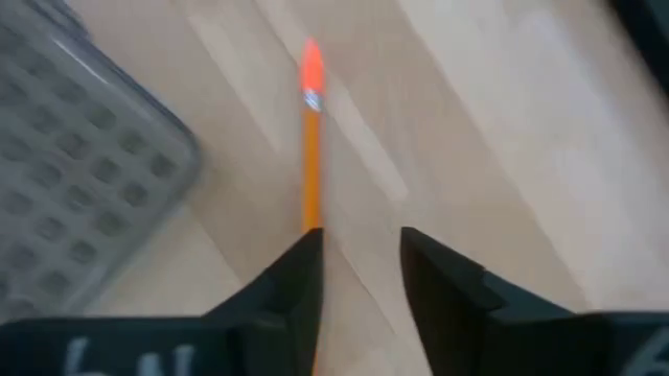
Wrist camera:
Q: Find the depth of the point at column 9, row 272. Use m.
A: I'd estimate 0.143 m.
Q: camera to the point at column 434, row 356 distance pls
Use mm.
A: 81 mm from the camera.
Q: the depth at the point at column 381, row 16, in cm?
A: Maybe 17.2 cm.
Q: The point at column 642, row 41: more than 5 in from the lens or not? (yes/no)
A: yes
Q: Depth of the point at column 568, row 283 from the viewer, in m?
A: 0.179 m.
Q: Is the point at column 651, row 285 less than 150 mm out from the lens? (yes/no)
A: no
